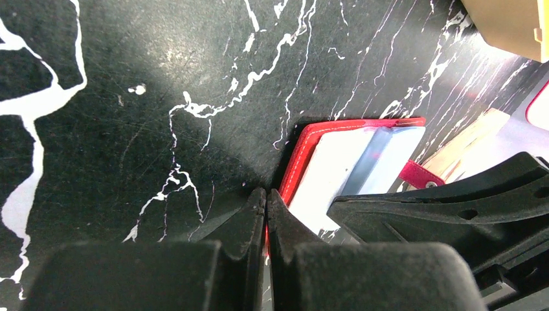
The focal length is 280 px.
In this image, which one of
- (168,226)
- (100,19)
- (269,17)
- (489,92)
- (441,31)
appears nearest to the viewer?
(100,19)

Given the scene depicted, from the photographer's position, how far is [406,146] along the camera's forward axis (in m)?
0.215

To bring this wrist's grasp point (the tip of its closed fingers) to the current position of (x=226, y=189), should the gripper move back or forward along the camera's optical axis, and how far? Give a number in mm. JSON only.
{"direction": "back", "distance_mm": 18}

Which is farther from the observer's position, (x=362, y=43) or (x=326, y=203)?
(x=326, y=203)

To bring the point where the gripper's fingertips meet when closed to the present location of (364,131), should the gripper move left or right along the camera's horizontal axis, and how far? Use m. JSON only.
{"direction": "right", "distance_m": 0.061}

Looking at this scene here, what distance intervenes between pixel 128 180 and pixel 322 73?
9.0 cm

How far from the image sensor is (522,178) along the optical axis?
151 millimetres

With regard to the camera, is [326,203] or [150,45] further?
[326,203]

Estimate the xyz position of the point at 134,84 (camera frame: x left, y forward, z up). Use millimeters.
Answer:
(38, 78, 21)

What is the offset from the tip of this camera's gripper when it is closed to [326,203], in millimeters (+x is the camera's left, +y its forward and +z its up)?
(-42, 46, -14)

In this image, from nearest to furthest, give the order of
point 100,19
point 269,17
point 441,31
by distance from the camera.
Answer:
point 100,19, point 269,17, point 441,31

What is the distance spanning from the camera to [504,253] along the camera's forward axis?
14.2 centimetres

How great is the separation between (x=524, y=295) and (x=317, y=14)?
0.555 ft

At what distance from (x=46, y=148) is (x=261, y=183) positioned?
93 millimetres

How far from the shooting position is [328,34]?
113mm

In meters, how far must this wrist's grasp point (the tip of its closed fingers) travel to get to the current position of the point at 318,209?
0.059

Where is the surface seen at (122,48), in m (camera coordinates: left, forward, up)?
(0.038, 0.071, 0.028)

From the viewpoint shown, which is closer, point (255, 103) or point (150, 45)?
point (150, 45)

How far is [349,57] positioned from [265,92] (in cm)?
4.9

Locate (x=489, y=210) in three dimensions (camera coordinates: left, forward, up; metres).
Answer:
(-0.116, 0.145, -0.028)

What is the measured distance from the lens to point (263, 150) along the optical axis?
0.429ft

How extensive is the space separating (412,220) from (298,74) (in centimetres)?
11.9

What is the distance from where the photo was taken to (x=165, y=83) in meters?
0.083

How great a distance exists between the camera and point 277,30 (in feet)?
0.317

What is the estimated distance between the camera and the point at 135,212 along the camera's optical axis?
10.6 centimetres

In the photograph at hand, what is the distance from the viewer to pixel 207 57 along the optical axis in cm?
8.7
